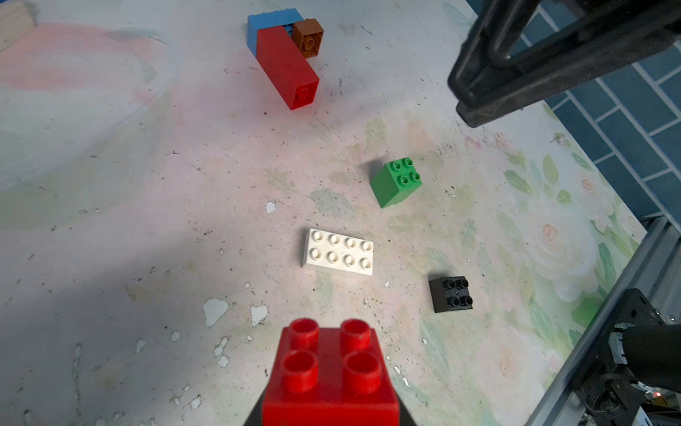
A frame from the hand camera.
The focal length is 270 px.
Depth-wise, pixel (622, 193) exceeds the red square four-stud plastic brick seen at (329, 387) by 0.462 meters.
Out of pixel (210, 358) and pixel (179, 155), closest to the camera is pixel (210, 358).
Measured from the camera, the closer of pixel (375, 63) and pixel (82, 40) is pixel (82, 40).
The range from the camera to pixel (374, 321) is 0.247 meters.
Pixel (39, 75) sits 0.231 meters from the camera.
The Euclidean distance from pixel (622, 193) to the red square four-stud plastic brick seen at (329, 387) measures 0.702 meters.
